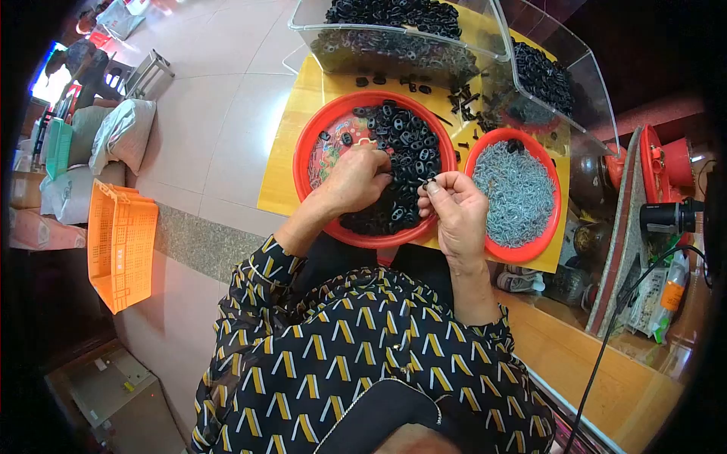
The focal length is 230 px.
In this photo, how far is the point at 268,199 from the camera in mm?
359

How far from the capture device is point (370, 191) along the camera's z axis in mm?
276

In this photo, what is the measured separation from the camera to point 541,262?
1.199ft

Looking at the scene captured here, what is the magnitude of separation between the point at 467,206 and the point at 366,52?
1.055 feet

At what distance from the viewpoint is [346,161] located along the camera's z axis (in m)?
0.274

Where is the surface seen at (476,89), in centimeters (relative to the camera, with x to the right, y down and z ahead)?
(20.7, -25.5, 35.0)

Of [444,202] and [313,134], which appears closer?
[444,202]

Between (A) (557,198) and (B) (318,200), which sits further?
(A) (557,198)

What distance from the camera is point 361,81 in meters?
0.341

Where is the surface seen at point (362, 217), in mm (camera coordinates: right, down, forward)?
(-7, -12, 347)

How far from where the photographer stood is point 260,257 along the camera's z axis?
0.890 feet

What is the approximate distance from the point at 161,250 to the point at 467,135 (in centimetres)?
141.0

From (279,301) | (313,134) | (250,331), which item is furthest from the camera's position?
(313,134)

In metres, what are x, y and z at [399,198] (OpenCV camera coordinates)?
(0.045, -0.038, 0.331)

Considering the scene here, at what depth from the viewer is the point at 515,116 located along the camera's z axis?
34.2 centimetres

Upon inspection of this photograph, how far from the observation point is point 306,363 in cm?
17.8

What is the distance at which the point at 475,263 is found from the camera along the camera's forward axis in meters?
0.248

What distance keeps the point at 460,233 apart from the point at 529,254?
246 mm

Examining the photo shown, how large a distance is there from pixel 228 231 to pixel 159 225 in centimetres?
52.2

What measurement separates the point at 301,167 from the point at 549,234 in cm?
46.9

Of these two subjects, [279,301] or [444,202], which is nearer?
[444,202]

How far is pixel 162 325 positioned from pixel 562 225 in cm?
179.3

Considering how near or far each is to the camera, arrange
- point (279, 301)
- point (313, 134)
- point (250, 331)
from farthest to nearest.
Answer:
point (313, 134) → point (279, 301) → point (250, 331)
